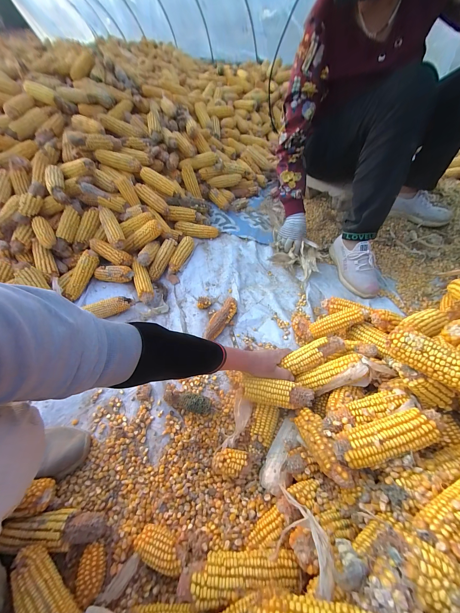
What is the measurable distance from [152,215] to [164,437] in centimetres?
67.9

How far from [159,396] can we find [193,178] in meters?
0.91

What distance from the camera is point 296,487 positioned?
376 millimetres

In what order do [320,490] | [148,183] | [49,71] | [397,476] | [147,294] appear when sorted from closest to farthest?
[397,476] < [320,490] < [147,294] < [148,183] < [49,71]

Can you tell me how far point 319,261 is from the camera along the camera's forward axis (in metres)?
0.81

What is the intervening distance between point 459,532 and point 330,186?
1020 mm

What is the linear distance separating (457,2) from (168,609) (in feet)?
4.34

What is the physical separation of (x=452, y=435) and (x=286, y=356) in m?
0.28

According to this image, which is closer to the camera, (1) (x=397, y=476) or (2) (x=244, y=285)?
(1) (x=397, y=476)

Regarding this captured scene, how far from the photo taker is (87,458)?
0.48 m

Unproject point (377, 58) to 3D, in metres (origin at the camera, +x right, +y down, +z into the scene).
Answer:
(0.389, -0.652, 0.622)

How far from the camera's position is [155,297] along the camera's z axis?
78.6cm

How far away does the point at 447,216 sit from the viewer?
0.87 meters

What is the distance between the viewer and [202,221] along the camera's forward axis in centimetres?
94.0

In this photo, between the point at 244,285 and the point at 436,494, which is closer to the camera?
the point at 436,494

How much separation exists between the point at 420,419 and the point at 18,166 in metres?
1.29

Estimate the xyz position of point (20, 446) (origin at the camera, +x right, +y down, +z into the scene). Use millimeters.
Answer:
(-208, 139, 235)

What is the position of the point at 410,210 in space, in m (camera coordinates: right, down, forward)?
(0.685, -0.364, 0.897)

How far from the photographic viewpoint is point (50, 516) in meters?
0.40

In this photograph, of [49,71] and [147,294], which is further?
[49,71]

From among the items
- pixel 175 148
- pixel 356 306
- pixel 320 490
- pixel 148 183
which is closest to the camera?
pixel 320 490

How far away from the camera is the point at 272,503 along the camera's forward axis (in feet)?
1.34

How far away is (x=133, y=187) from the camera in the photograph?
86.3cm
